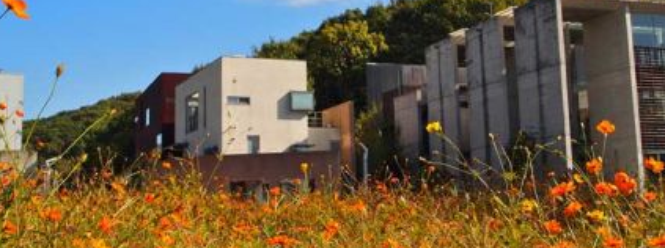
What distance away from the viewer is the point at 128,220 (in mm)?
4165

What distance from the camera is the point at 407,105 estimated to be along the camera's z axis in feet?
98.3

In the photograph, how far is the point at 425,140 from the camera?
28.5m

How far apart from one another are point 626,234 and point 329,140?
27636 millimetres

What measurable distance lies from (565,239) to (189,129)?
30.3m

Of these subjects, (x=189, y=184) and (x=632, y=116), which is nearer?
(x=189, y=184)

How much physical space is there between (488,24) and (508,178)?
72.5 feet

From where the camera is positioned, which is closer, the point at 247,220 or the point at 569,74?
the point at 247,220

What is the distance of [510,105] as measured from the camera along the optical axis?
923 inches

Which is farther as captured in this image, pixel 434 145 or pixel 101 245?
pixel 434 145

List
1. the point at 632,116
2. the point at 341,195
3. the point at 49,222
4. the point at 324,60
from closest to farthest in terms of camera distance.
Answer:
the point at 49,222, the point at 341,195, the point at 632,116, the point at 324,60

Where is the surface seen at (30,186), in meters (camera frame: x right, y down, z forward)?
(-0.98, 0.20, 2.56)

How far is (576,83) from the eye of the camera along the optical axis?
23.0 m

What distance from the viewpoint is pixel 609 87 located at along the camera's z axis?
72.2ft

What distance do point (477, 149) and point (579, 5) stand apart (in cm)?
536

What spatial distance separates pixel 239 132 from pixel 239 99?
1.39m

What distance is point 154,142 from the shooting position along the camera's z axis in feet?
125

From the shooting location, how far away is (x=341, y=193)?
772 centimetres

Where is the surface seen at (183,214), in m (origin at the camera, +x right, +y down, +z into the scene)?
(-0.80, 0.48, 4.20)

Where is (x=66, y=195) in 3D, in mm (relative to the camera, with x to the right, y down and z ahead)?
(-1640, 441, 4851)

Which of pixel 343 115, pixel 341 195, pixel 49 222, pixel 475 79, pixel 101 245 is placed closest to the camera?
pixel 101 245

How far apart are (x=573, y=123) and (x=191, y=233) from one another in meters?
19.8

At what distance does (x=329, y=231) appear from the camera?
12.3 ft
